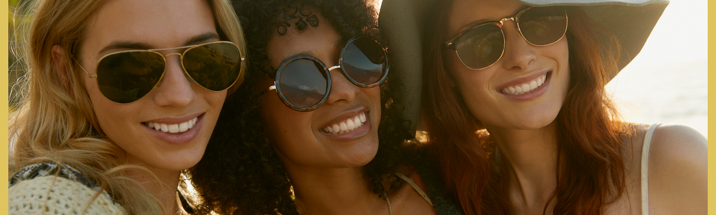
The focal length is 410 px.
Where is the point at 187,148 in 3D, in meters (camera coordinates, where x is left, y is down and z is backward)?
(0.78, 0.19, -1.90)

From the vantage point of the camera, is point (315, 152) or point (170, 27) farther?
point (315, 152)

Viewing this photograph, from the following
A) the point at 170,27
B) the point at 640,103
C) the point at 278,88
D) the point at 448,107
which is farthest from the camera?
the point at 640,103

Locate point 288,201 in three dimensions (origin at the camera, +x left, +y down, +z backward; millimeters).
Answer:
(437, 595, -2607)

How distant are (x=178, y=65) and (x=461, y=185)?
178 cm

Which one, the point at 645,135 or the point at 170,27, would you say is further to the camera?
the point at 645,135

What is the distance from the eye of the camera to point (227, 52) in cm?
194

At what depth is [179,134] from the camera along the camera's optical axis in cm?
188

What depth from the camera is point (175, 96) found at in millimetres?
1766

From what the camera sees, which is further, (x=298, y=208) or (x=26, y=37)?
(x=298, y=208)

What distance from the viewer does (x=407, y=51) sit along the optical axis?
2.46m

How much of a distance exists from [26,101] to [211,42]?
110 centimetres

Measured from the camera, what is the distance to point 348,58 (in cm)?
224

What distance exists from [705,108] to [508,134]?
13255mm

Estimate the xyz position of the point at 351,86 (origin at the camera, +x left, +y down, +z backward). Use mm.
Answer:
(38, -117, -2273)

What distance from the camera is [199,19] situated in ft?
6.27

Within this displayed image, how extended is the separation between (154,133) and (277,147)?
820 mm

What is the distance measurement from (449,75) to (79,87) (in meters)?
1.95

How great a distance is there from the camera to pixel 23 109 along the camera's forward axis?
2090mm

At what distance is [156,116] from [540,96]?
199cm

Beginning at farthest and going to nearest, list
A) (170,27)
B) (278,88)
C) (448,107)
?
(448,107) > (278,88) > (170,27)

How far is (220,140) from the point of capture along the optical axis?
2.43 m

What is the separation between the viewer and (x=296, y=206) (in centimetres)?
270
